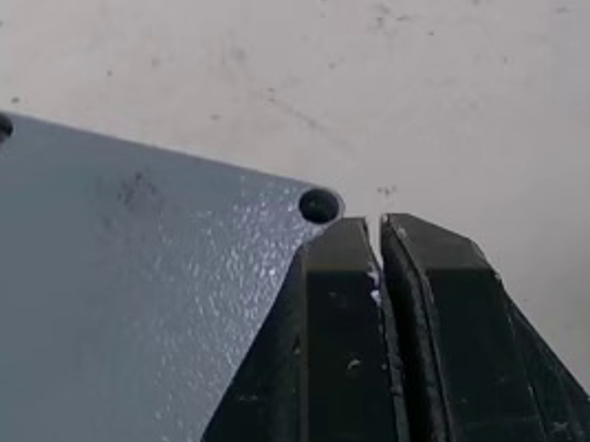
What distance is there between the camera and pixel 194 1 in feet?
0.830

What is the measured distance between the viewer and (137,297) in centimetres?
14.0

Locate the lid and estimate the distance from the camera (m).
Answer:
[64, 350], 0.135 m

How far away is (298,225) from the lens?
15.0 centimetres

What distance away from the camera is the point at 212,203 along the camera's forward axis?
0.151 m

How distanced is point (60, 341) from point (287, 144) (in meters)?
0.108

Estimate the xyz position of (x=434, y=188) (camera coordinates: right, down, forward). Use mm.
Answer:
(37, -9, 227)

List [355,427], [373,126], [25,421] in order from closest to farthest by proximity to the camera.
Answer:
[355,427], [25,421], [373,126]

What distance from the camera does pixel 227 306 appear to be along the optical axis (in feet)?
0.463

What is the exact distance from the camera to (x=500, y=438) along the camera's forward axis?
0.063m

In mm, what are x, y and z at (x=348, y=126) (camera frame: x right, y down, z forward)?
(15, -26, 235)

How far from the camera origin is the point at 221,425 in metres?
0.067

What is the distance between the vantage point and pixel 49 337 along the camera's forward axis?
0.444 feet

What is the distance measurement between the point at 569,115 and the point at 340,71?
6.6 cm

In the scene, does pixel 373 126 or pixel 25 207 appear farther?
pixel 373 126

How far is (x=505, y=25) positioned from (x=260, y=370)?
21.3 cm

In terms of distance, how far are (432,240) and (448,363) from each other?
0.061 ft

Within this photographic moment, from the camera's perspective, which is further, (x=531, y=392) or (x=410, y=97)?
(x=410, y=97)
